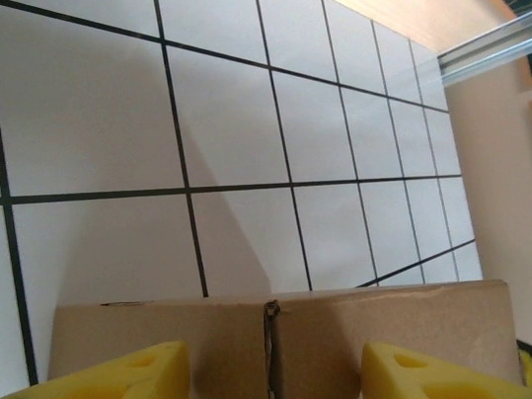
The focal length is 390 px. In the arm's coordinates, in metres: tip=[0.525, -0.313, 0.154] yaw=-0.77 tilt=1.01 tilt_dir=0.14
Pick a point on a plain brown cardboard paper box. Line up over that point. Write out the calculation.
Plain brown cardboard paper box: at (459, 323)
Spot straight below the gripper: (273, 359)
Offset right in the picture ≈ 0.076 m
Offset up in the picture ≈ 0.009 m
Picture right, in the arm's axes = (cos(yaw), sin(yaw)) = (cos(-0.77), sin(-0.77)) = (0.718, -0.696)
Picture up, in the arm's axes = (-sin(yaw), cos(yaw)) = (0.696, 0.718)
Move = offset right × picture right + offset up × picture up = 0.076 × (0.718, -0.696) + 0.009 × (0.696, 0.718) = (0.061, -0.046) m
New position = tip + move = (0.525, -0.313) + (0.061, -0.046) = (0.586, -0.359) m
Length of the move = √(0.061² + (-0.046)²) = 0.076 m
Lined up before the move (within 0.02 m)? 0.076 ≥ 0.02, so no
